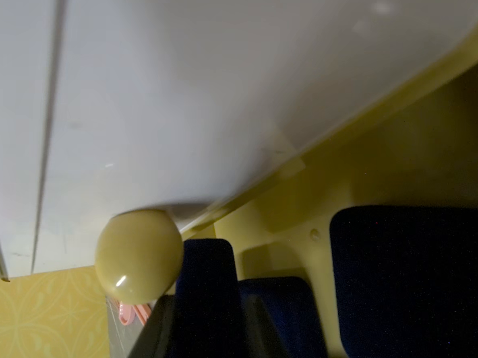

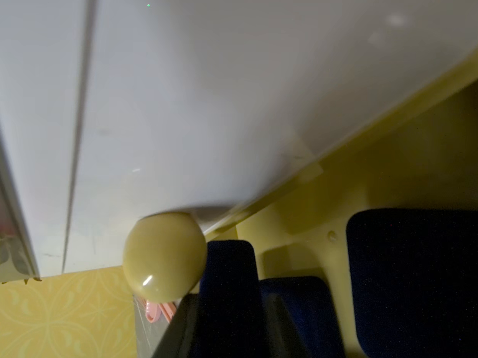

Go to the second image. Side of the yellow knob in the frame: left.
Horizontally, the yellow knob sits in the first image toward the left.
